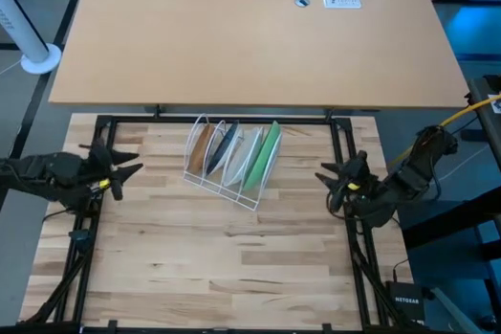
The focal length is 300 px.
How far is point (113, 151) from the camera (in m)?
0.799
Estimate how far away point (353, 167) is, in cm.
73.0
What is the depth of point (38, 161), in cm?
72.2
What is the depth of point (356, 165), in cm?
72.9
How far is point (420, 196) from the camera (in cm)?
67.7
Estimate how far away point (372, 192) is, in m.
0.740
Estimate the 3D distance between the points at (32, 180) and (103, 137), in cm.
19.9
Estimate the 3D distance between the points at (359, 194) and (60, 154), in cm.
71.6
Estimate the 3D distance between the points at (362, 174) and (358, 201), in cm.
22.8
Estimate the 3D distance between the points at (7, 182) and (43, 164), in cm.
22.8
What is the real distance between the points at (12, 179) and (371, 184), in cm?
96.8
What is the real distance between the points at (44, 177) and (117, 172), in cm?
16.2
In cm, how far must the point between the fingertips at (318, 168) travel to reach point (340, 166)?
5.8
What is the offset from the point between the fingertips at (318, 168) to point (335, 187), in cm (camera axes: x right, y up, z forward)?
2.0, -4.6, -6.7
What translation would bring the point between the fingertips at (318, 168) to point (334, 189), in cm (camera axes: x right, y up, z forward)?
1.9, -5.4, -6.3
